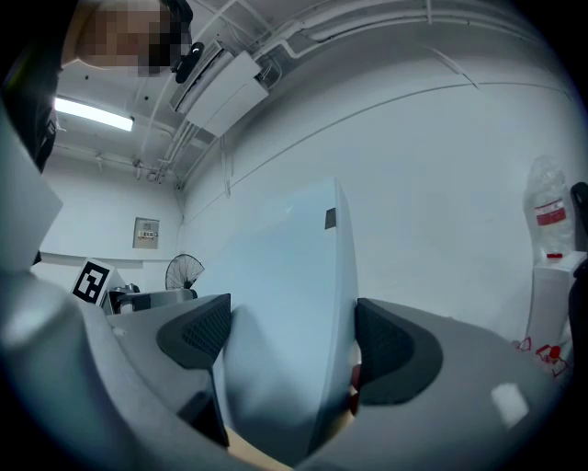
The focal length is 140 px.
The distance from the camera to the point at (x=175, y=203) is 7 ft.
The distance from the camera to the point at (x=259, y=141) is 4 ft.
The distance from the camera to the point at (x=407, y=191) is 2 ft.
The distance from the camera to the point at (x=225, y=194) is 5 ft.
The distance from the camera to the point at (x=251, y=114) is 5 ft.
